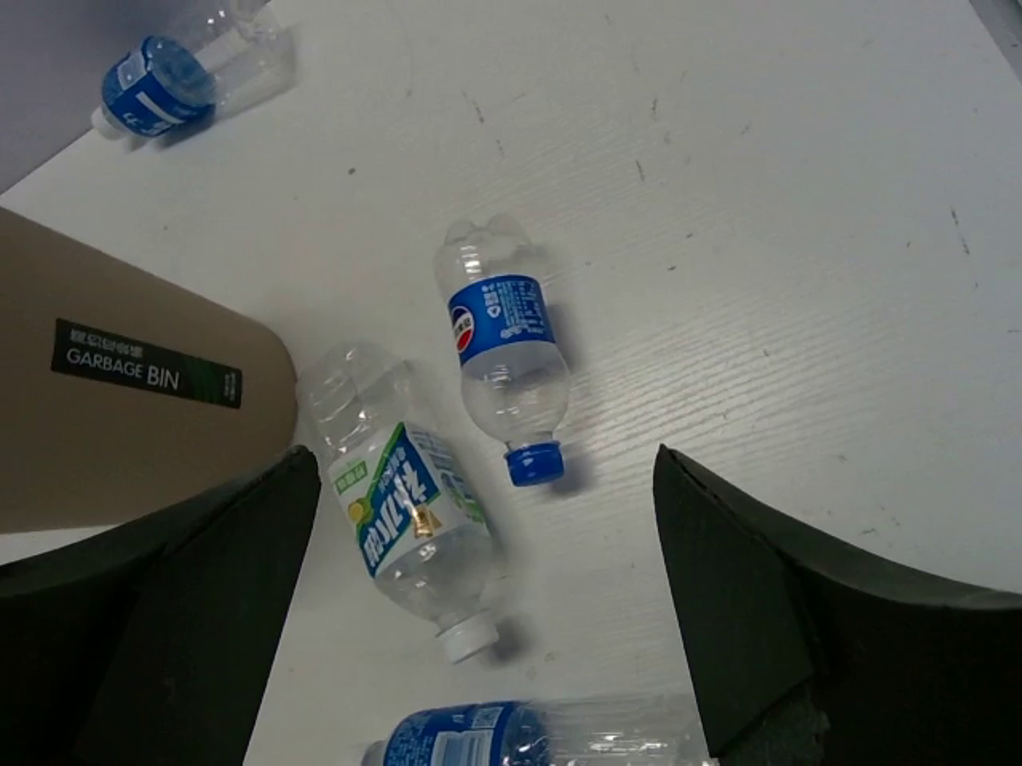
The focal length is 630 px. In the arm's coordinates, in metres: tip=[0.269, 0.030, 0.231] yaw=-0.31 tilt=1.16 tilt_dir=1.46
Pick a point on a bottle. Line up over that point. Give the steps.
Bottle: at (516, 383)
Going straight down, the gripper lands at: (668, 506)
Error right in the image ≈ -0.069 m
Error up in the image ≈ 0.065 m
Image right, in the arm's axes = (cos(yaw), sin(yaw)) = (cos(-0.31), sin(-0.31)) = (0.952, -0.305)
Image up, in the arm's axes = (-sin(yaw), cos(yaw)) = (0.305, 0.952)
Move = error right × image right + error up × image up = -0.069 × (0.952, -0.305) + 0.065 × (0.305, 0.952) = (-0.046, 0.083) m
Target = tip + move = (0.269, 0.030) + (-0.046, 0.083) = (0.223, 0.113) m
Length of the move = √((-0.046)² + 0.083²) = 0.095 m
Already lined up (within 0.02 m)? 0.095 ≥ 0.02, so no
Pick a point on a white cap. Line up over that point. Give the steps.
White cap: at (470, 637)
Going straight down, the gripper lands at: (668, 506)
Error right in the image ≈ -0.098 m
Error up in the image ≈ -0.069 m
Image right, in the arm's axes = (cos(yaw), sin(yaw)) = (cos(-0.31), sin(-0.31)) = (0.952, -0.305)
Image up, in the arm's axes = (-sin(yaw), cos(yaw)) = (0.305, 0.952)
Move = error right × image right + error up × image up = -0.098 × (0.952, -0.305) + (-0.069) × (0.305, 0.952) = (-0.114, -0.036) m
Target = tip + move = (0.269, 0.030) + (-0.114, -0.036) = (0.155, -0.006) m
Length of the move = √((-0.114)² + (-0.036)²) = 0.120 m
Already lined up (within 0.02 m)? 0.120 ≥ 0.02, so no
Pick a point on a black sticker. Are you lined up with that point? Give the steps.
Black sticker: at (87, 351)
Going straight down, the gripper lands at: (668, 506)
Error right in the image ≈ -0.256 m
Error up in the image ≈ 0.074 m
Image right, in the arm's axes = (cos(yaw), sin(yaw)) = (cos(-0.31), sin(-0.31)) = (0.952, -0.305)
Image up, in the arm's axes = (-sin(yaw), cos(yaw)) = (0.305, 0.952)
Move = error right × image right + error up × image up = -0.256 × (0.952, -0.305) + 0.074 × (0.305, 0.952) = (-0.221, 0.149) m
Target = tip + move = (0.269, 0.030) + (-0.221, 0.149) = (0.048, 0.179) m
Length of the move = √((-0.221)² + 0.149²) = 0.267 m
Lined up (within 0.02 m)? 0.267 ≥ 0.02, so no
